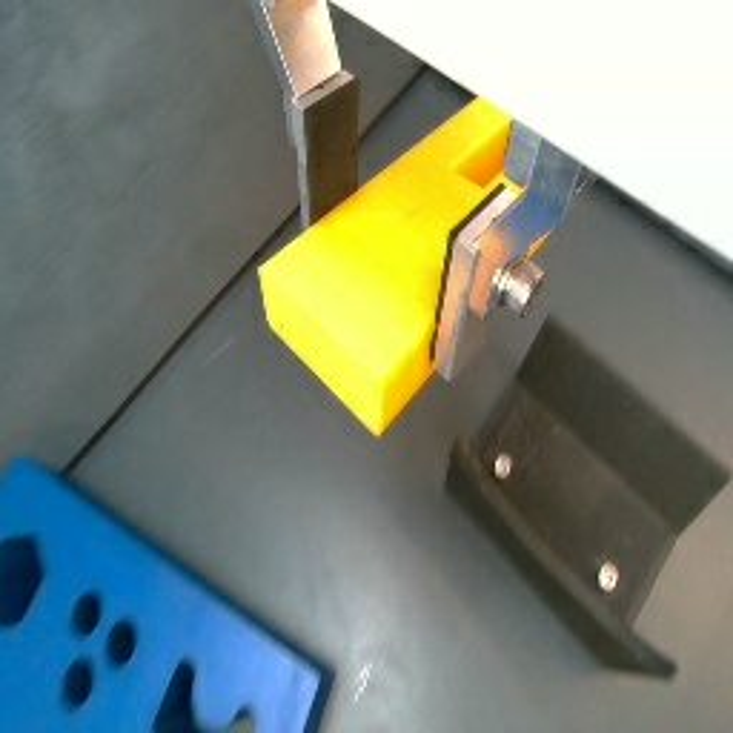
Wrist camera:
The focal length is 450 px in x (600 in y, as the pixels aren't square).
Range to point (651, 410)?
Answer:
That's 0.265 meters.
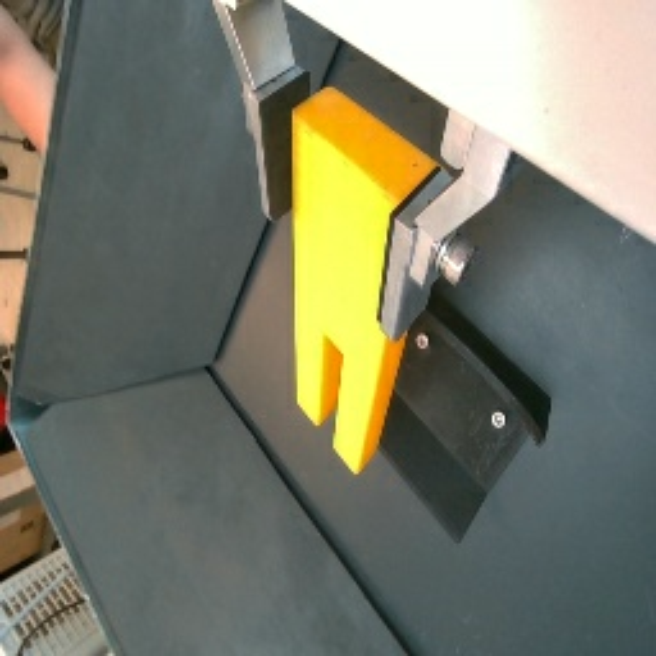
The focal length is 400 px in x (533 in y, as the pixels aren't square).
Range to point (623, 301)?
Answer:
That's 0.273 meters.
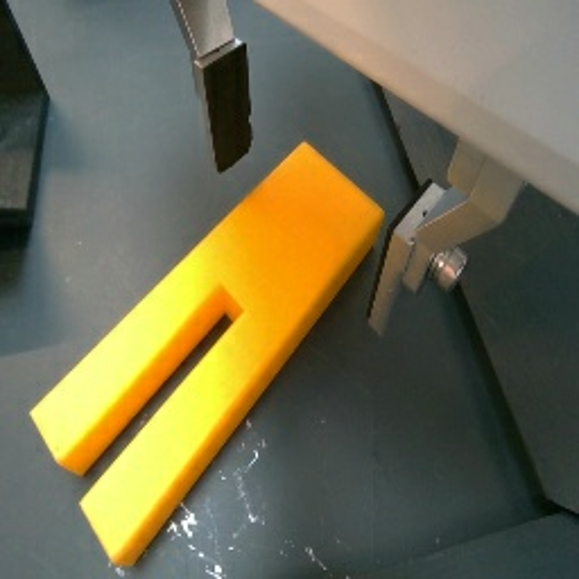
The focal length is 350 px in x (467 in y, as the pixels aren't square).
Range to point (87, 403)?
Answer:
That's 0.127 meters.
